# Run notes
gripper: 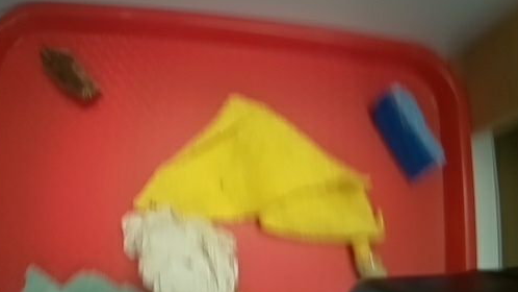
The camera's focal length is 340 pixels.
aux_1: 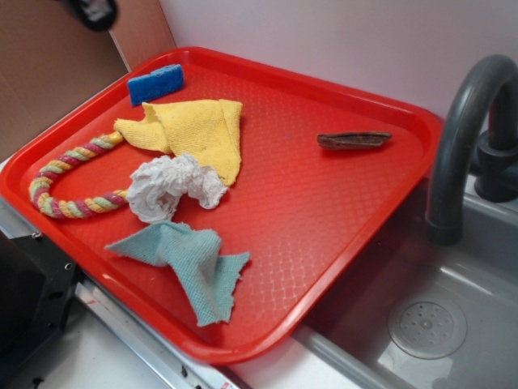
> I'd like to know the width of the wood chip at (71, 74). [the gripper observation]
The wood chip at (71, 74) is approximately 2.3 cm in width.
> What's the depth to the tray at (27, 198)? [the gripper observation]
As far as I can tell, the tray at (27, 198) is 25.5 cm from the camera.
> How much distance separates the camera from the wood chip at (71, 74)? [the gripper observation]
The estimated depth of the wood chip at (71, 74) from the camera is 25.8 cm.
